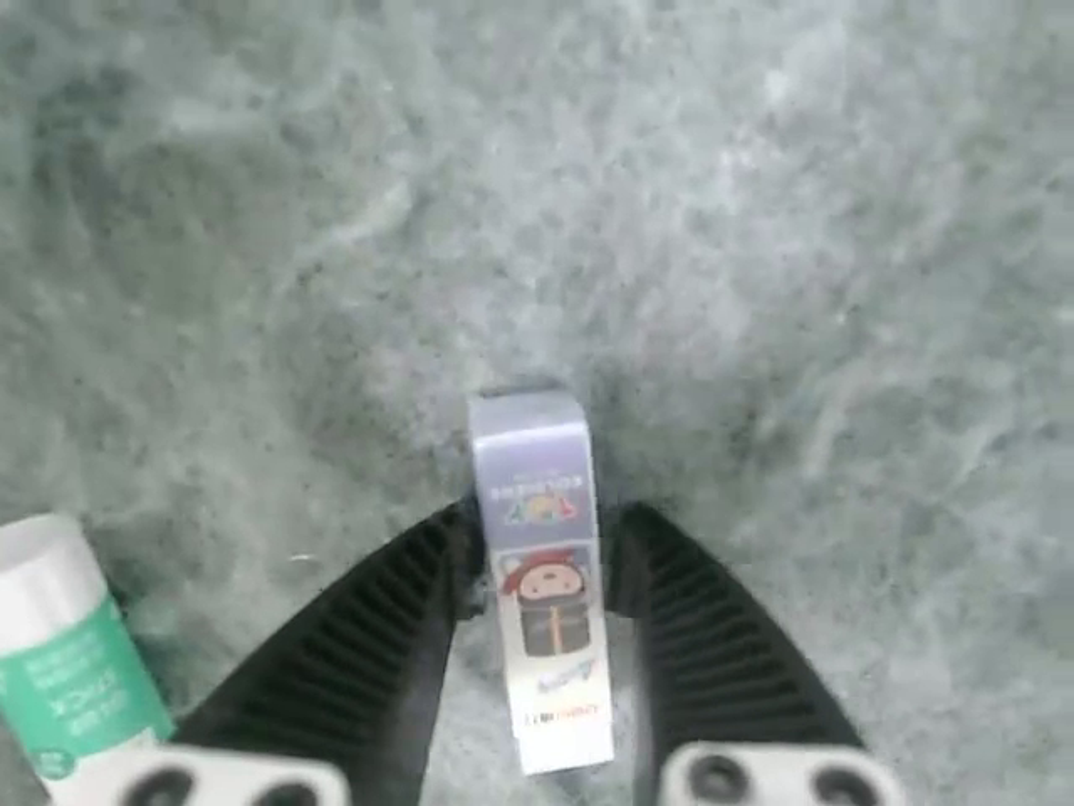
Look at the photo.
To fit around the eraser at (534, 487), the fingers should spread 0.017 m.
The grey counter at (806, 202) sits 0.107 m from the camera.
